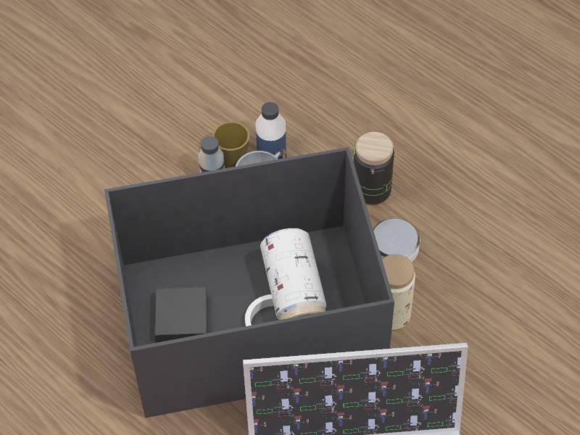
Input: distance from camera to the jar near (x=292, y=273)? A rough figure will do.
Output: 2.2 meters
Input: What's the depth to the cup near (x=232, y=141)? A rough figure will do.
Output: 2.4 meters
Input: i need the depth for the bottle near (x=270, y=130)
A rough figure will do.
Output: 2.4 meters
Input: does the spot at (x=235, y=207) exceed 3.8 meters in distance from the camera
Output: no
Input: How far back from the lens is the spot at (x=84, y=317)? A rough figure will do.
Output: 2.3 meters
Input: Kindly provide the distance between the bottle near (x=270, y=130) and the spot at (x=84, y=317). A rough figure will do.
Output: 0.5 meters
